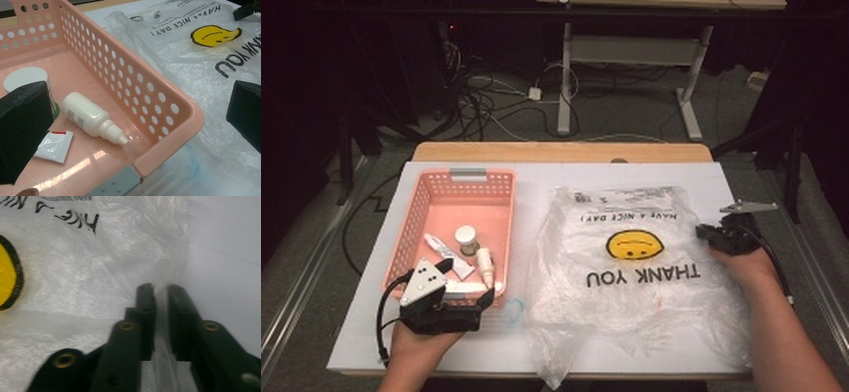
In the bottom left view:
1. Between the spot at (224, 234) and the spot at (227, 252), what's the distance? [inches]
0.8 inches
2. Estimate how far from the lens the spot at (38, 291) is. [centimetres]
11.7 centimetres
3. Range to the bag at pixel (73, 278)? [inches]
4.8 inches
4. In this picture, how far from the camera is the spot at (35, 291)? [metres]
0.117 metres
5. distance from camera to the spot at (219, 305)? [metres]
0.113 metres
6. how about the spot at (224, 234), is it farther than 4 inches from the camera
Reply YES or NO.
YES
